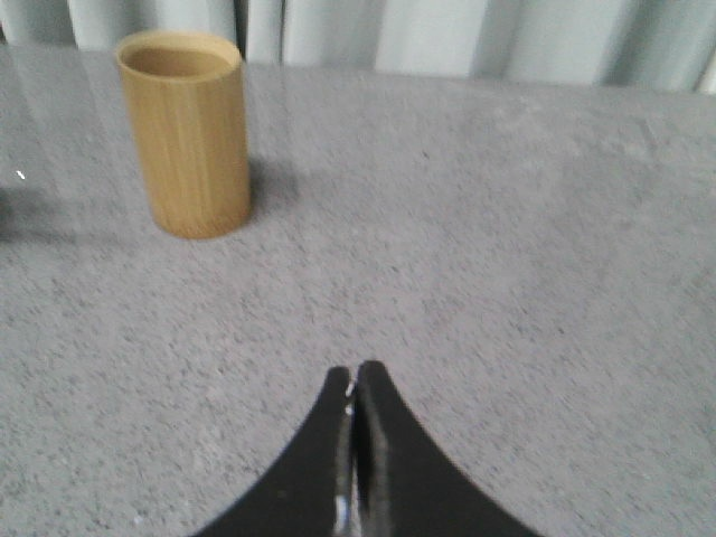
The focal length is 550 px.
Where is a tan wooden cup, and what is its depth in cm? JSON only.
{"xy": [182, 84], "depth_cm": 34.3}
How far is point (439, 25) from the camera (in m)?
0.67
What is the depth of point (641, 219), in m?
0.50
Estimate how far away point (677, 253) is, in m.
0.47
